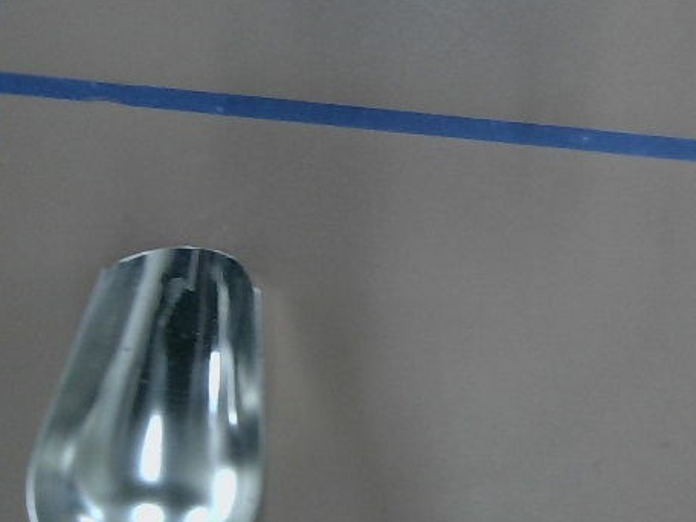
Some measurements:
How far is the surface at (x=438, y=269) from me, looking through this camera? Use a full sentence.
The depth at the surface at (x=438, y=269) is 33.0 cm.
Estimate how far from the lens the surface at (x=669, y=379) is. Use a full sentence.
Judging by eye, the surface at (x=669, y=379) is 32.3 cm from the camera.
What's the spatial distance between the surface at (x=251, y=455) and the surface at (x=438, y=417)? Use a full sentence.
The direct distance between the surface at (x=251, y=455) and the surface at (x=438, y=417) works out to 8.9 cm.
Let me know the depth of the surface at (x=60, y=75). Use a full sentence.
The z-distance from the camera to the surface at (x=60, y=75) is 34.0 cm.
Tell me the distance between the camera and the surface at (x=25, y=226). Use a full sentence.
Seen from the camera, the surface at (x=25, y=226) lies at a depth of 34.7 cm.
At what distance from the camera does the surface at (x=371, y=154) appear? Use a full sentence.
In this image, the depth of the surface at (x=371, y=154) is roughly 32.9 cm.
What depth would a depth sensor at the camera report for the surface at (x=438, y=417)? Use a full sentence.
Judging by eye, the surface at (x=438, y=417) is 33.4 cm from the camera.
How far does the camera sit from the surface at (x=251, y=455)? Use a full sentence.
From the viewpoint of this photo, the surface at (x=251, y=455) is 33.1 cm away.
